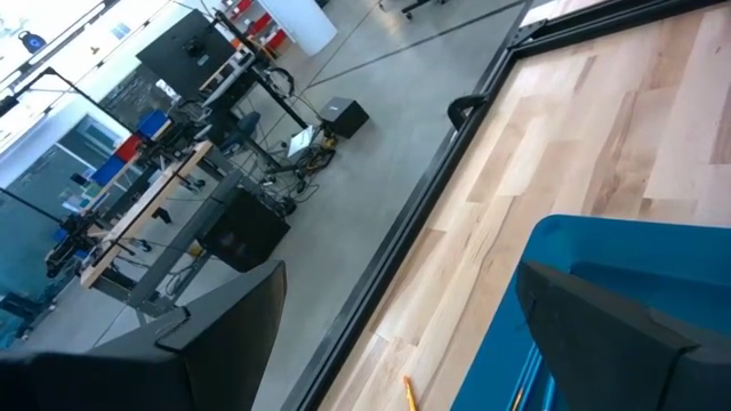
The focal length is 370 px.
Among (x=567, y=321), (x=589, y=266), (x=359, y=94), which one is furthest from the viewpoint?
(x=359, y=94)

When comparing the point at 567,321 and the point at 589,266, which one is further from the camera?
the point at 589,266

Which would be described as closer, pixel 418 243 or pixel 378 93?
pixel 418 243

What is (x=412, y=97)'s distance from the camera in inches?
121.87

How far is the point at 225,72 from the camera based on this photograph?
3.22m

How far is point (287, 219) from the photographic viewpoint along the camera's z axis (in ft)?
10.18

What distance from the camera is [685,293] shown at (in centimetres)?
30.6

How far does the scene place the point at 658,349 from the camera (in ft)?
0.20

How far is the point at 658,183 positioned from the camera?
1.247ft

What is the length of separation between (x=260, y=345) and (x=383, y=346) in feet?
1.36

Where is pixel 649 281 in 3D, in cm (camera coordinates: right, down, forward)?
(25.1, 6.5, 32.8)

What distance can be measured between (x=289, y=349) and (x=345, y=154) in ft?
5.69

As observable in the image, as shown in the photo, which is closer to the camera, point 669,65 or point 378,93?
point 669,65

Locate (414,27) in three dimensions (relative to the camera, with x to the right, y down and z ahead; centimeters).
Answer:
(50.6, -203.0, 413.4)

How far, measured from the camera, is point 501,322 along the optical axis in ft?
1.08

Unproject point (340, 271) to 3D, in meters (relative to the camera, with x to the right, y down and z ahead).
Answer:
(-0.167, 0.371, 2.213)

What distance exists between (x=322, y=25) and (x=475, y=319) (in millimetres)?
5252

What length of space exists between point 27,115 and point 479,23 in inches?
186.99

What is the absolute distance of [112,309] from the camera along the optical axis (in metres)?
3.74

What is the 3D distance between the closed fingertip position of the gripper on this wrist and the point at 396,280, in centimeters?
43.5

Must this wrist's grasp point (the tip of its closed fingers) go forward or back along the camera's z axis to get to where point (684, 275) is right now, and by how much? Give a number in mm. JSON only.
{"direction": "forward", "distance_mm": 201}

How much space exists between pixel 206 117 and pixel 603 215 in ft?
11.04

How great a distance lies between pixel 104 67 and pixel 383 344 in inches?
208.41

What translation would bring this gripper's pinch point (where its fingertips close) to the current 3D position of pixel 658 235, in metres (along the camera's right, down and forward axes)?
(0.225, 0.003, 0.188)

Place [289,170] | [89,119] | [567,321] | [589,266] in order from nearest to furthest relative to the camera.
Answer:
[567,321]
[589,266]
[289,170]
[89,119]

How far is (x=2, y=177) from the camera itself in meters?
3.94

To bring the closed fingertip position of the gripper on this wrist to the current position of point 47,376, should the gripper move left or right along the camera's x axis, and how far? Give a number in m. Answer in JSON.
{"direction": "left", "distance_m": 0.042}
